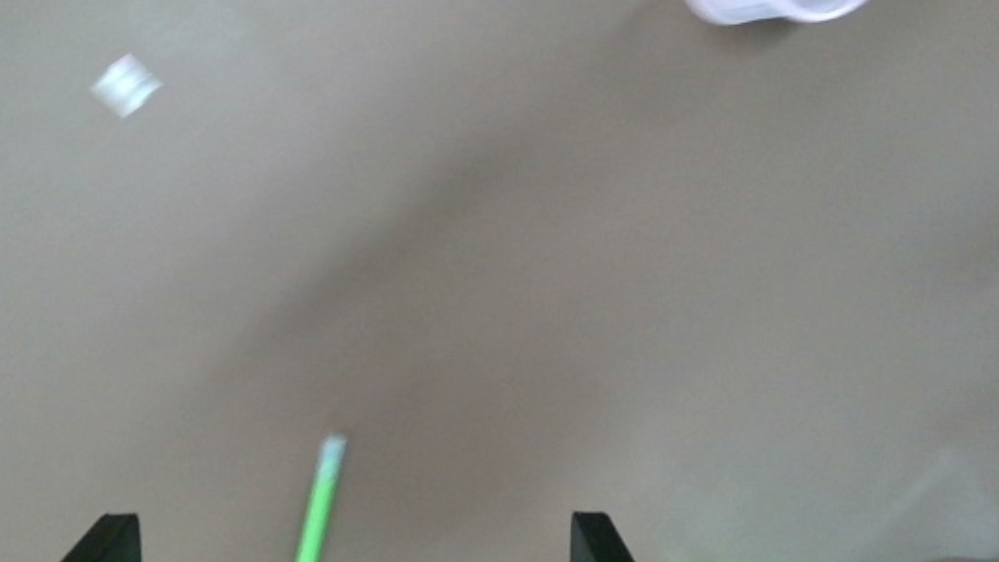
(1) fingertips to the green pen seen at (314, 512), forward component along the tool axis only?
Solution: 406mm from the fingertips.
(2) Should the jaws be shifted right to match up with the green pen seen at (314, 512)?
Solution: Nope
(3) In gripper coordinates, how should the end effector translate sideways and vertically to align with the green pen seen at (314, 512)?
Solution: Move the gripper 62mm to the left and 183mm down.
